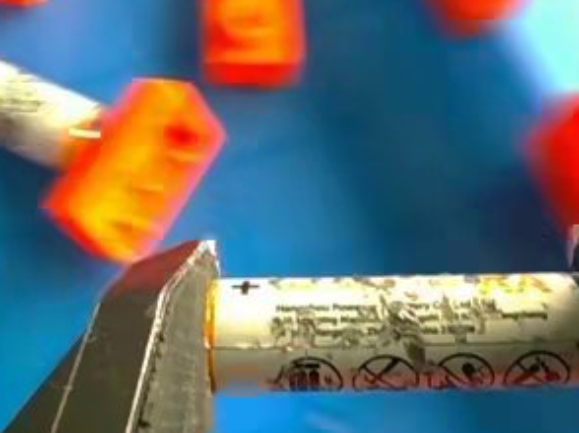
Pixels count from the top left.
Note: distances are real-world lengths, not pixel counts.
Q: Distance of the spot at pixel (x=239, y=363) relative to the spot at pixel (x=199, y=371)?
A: A string stretched from the spot at pixel (x=199, y=371) to the spot at pixel (x=239, y=363) would measure 0.2 inches.
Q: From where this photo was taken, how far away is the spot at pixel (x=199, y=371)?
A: The depth at the spot at pixel (x=199, y=371) is 3.4 inches.
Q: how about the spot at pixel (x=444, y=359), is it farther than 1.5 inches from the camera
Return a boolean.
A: True
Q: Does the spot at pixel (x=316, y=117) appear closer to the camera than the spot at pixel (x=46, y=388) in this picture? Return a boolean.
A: False
